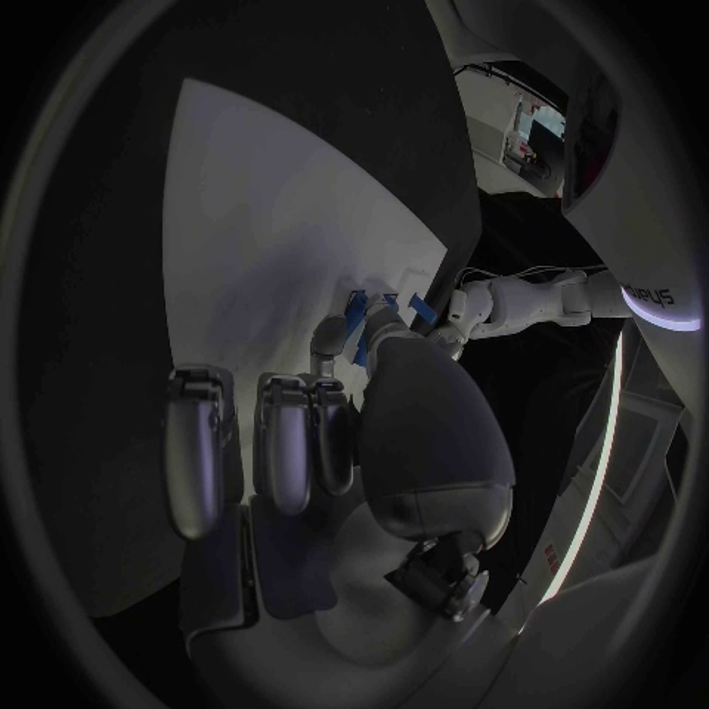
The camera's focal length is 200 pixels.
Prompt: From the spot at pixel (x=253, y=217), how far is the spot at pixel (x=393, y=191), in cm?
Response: 11.5 cm

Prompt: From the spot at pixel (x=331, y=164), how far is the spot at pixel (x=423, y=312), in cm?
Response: 22.3 cm

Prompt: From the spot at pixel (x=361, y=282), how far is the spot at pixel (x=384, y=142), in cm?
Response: 9.4 cm

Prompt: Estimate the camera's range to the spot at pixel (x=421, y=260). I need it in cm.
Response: 25.6 cm

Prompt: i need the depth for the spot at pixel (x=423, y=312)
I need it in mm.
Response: 276 mm

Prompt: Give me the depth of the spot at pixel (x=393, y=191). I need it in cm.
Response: 13.7 cm

